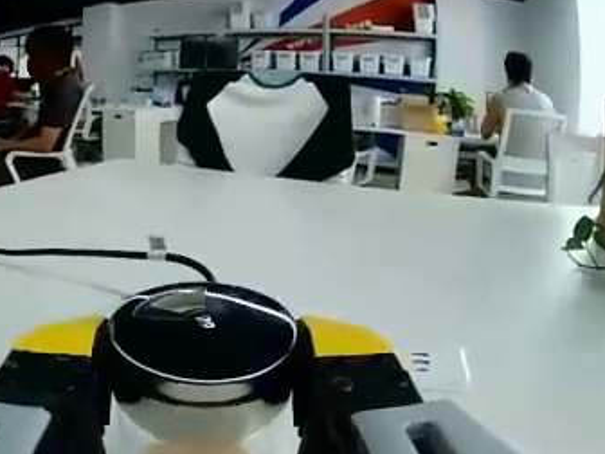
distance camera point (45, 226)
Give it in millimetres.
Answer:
Around 448 millimetres
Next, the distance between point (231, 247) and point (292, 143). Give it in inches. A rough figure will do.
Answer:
Around 21 inches
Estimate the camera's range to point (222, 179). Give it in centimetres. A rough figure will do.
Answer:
Around 83 centimetres
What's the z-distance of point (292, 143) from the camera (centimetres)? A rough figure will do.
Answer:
Around 96 centimetres
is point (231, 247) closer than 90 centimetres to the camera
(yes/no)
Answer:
Yes
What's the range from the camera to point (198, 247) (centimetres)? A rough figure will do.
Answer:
Around 47 centimetres
